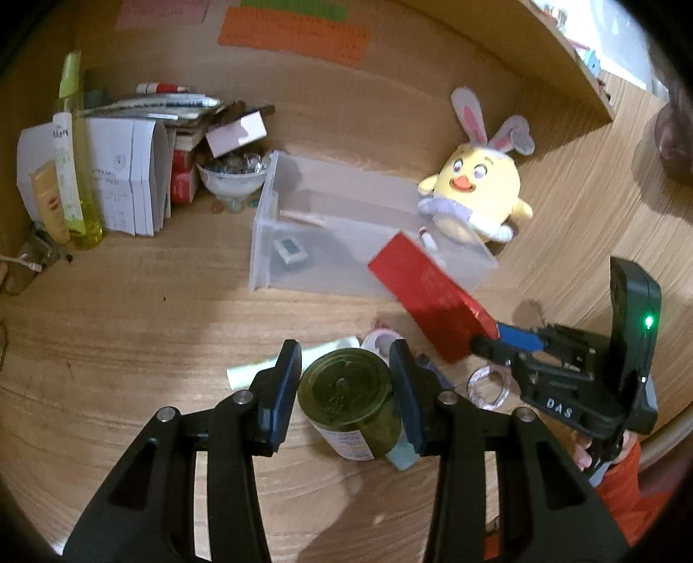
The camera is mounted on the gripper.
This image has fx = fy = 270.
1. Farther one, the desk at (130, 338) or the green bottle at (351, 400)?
The desk
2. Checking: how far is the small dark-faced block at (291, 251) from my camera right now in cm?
21.4cm
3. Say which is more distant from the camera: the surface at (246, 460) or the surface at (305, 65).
The surface at (305, 65)
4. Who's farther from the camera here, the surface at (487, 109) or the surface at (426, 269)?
The surface at (487, 109)
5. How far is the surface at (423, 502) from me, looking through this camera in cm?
13.8cm
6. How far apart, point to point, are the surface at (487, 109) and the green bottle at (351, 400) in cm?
53.7cm
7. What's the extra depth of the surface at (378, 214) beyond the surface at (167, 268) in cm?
16.4cm
